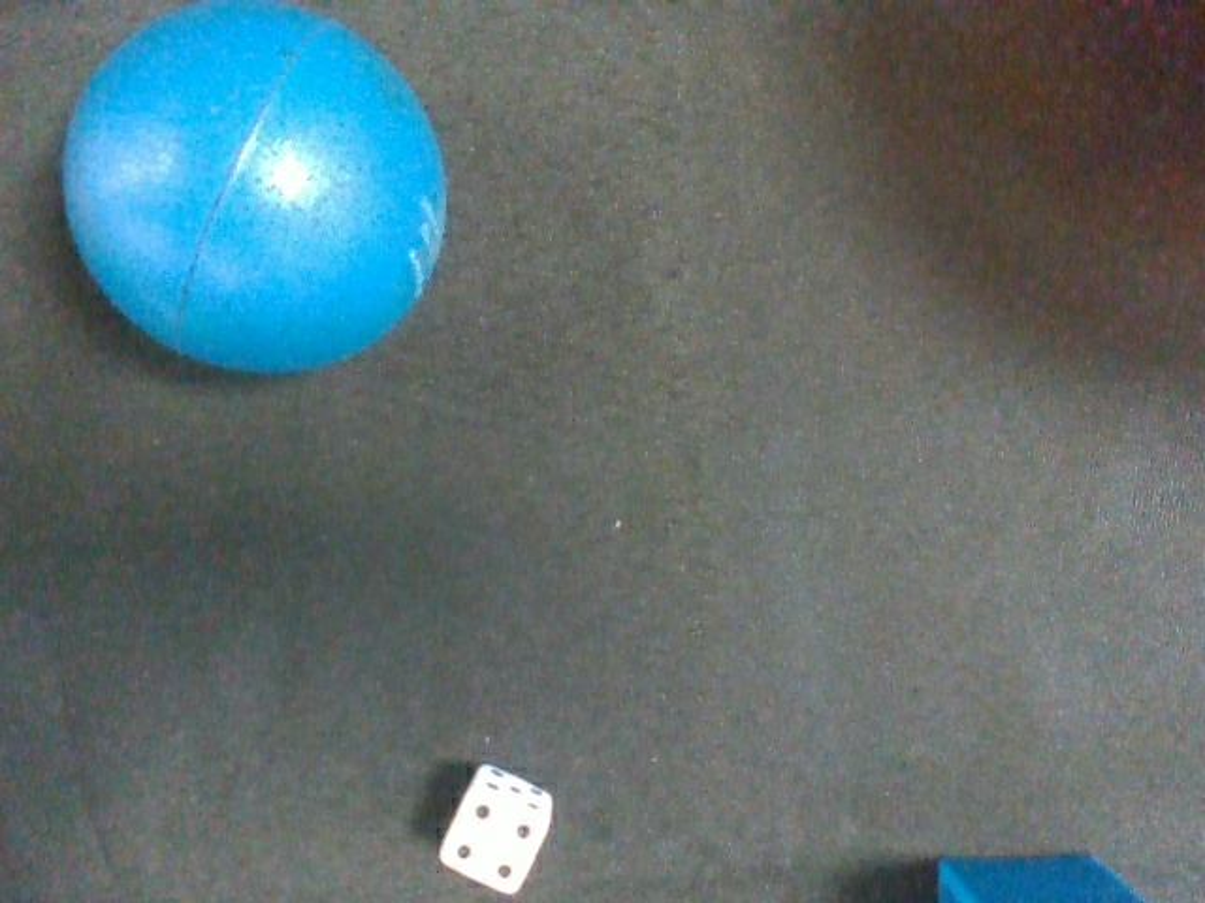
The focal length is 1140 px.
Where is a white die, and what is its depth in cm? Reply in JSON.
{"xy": [501, 826], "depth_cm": 21.7}
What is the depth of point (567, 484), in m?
0.232
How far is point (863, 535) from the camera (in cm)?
23.1
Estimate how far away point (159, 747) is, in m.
0.233
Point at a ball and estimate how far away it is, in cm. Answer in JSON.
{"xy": [253, 183], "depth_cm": 17.3}
